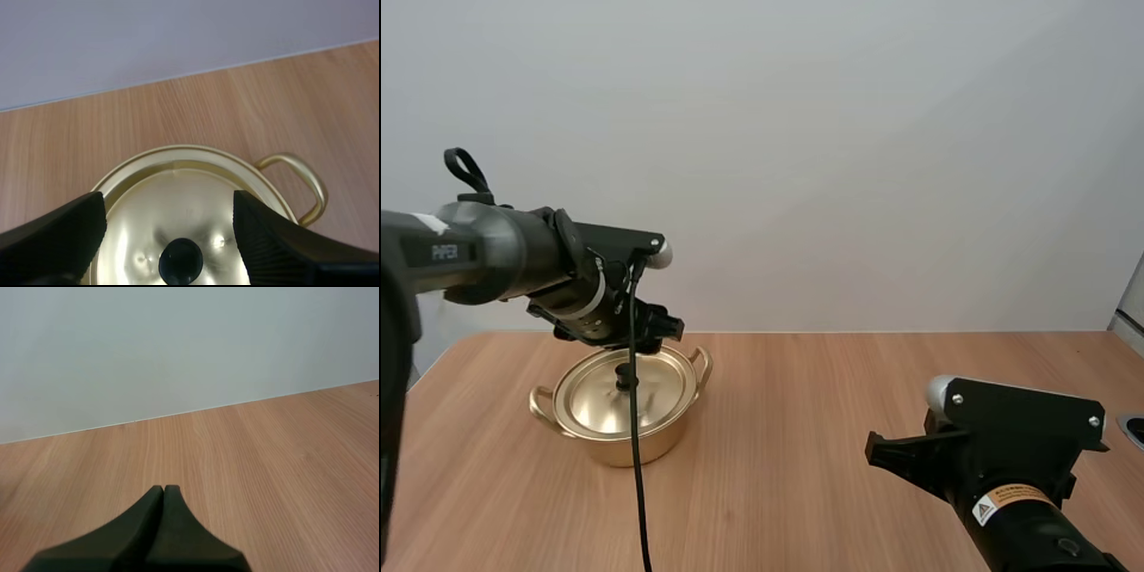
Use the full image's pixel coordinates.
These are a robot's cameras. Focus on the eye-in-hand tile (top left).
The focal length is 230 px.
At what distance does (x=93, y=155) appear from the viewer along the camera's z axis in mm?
262

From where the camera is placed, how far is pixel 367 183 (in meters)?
0.235

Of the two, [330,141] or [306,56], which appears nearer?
[330,141]

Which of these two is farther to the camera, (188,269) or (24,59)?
(24,59)

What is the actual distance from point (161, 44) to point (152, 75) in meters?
0.049

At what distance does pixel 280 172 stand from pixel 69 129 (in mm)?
248

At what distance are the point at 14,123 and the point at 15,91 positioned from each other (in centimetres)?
4.5

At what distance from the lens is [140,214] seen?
17.7 cm

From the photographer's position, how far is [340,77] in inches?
11.09

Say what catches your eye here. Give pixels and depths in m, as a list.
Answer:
- black knob (180, 260): 0.135 m

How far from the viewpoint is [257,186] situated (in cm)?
17.2

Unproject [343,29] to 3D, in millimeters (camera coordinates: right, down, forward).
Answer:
(177, -134, 271)

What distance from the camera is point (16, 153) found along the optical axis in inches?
10.62

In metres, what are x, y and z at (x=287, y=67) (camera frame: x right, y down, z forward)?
(0.119, -0.095, 0.291)

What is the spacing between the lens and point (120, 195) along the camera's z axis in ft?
0.597

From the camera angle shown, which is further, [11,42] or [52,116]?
[52,116]

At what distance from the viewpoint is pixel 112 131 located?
0.890 feet

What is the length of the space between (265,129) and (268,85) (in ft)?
0.199
